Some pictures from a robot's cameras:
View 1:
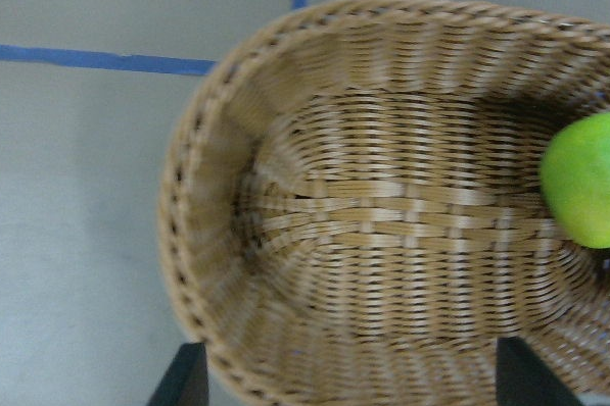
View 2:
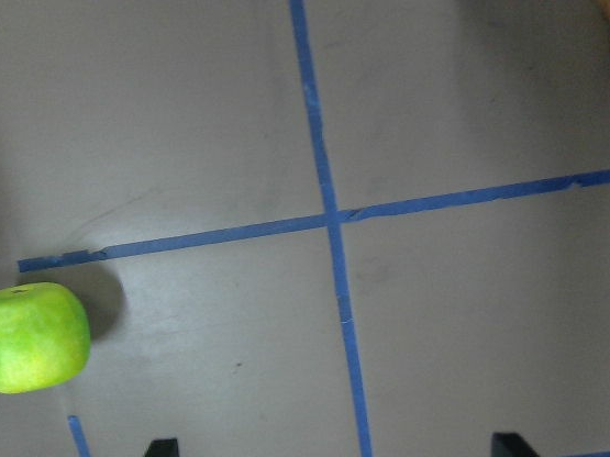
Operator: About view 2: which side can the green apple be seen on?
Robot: Left.
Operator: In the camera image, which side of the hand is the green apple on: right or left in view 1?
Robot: Right.
